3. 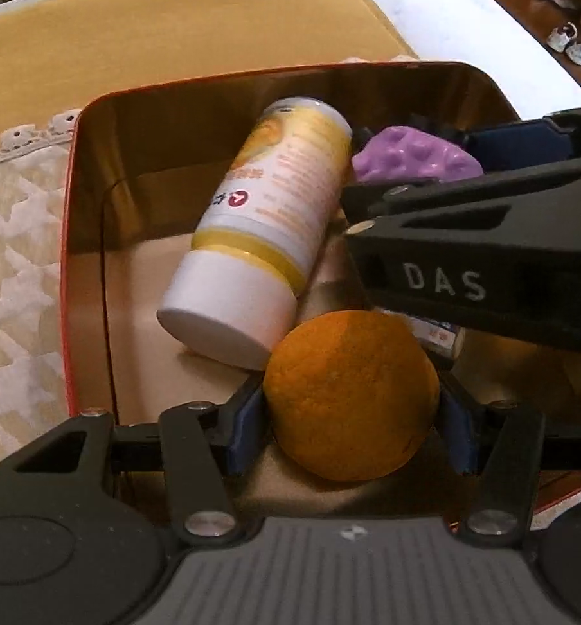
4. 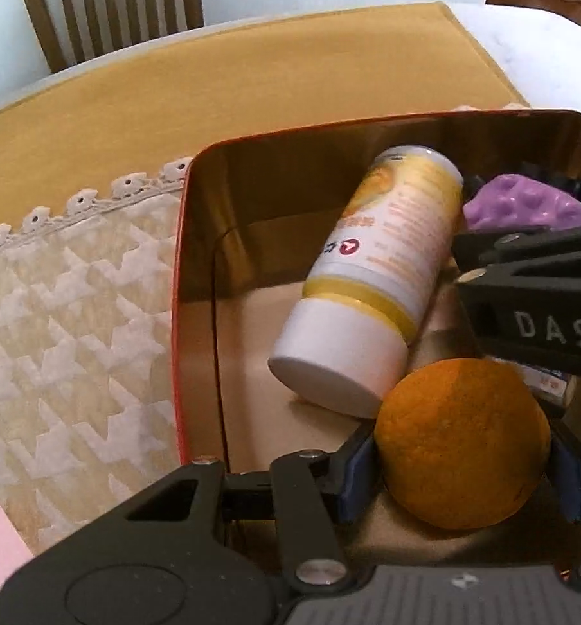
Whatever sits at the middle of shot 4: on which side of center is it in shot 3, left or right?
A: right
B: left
B
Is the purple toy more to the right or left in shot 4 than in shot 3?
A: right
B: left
A
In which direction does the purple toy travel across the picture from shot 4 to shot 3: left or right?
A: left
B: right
A
